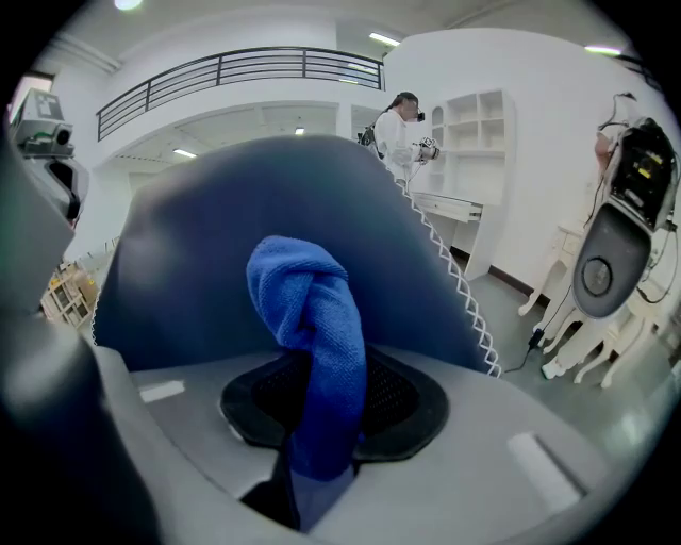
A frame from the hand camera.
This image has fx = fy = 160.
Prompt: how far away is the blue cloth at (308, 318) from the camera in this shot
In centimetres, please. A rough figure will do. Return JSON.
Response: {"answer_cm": 9}

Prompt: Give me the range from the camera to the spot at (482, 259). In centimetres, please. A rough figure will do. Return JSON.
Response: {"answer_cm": 124}

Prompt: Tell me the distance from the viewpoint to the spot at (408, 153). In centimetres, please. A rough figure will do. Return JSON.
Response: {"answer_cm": 91}

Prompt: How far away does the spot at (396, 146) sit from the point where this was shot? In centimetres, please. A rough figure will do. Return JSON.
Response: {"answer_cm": 89}

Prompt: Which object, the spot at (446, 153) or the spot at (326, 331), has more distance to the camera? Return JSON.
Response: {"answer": "spot at (446, 153)"}

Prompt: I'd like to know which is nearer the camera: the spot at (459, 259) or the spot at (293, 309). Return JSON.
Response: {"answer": "spot at (293, 309)"}

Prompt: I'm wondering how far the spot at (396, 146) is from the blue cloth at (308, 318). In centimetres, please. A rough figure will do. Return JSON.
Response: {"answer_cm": 123}

